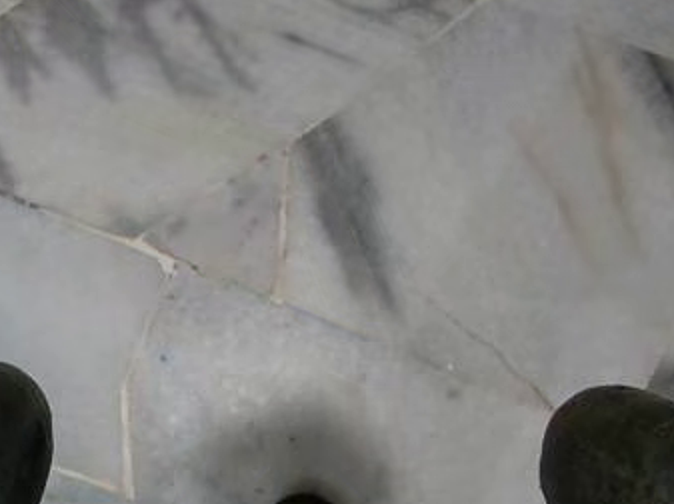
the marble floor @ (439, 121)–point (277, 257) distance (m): 0.18
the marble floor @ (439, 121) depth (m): 0.72
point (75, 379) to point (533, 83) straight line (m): 0.46
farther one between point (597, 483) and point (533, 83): point (533, 83)
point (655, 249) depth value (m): 0.71
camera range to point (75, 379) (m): 0.65
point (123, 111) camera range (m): 0.69
